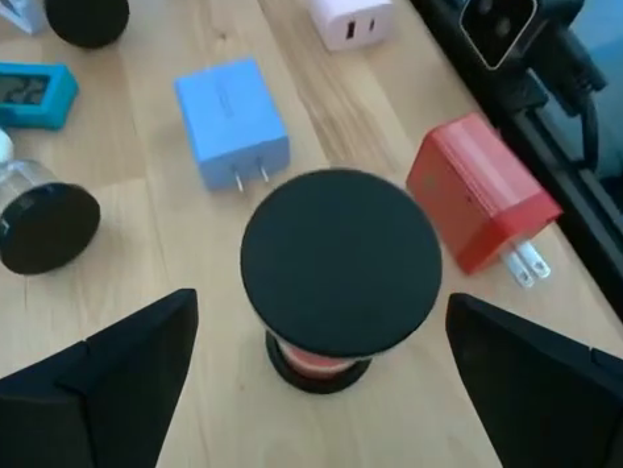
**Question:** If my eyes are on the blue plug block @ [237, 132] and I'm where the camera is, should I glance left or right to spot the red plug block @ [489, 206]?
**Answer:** Right

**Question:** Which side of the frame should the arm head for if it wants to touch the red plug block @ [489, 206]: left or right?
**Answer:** Right

